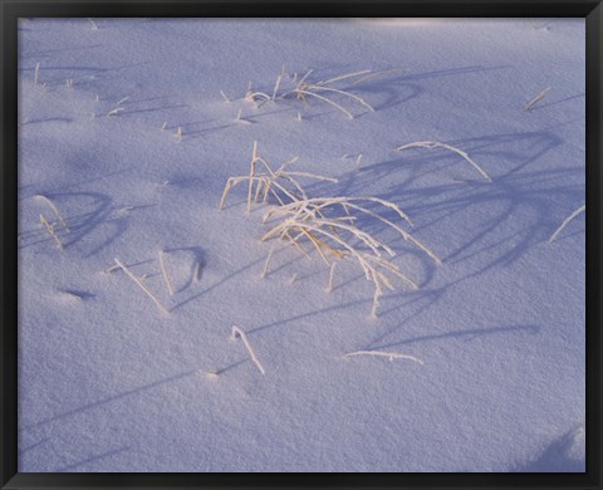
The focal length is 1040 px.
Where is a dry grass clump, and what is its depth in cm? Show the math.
Location: (325, 225)
Edges: (233, 177), (439, 263)
Size in the image = √((439 - 233)² + (263 - 177)²) = 223 px
Physical size ≈ 39.6 cm
Depth = focal length × physical size / size in the image = 1040 × 39.6 / 223 = 184.7 cm
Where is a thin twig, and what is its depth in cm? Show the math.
Location: (383, 354)
Edges: (344, 354), (422, 362)
Size in the image = √((422 - 344)² + (362 - 354)²) = 78 px
Physical size ≈ 12.5 cm
Depth = focal length × physical size / size in the image = 1040 × 12.5 / 78 = 166.7 cm
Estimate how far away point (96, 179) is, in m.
1.975
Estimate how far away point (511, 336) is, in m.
1.738
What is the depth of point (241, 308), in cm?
173.7
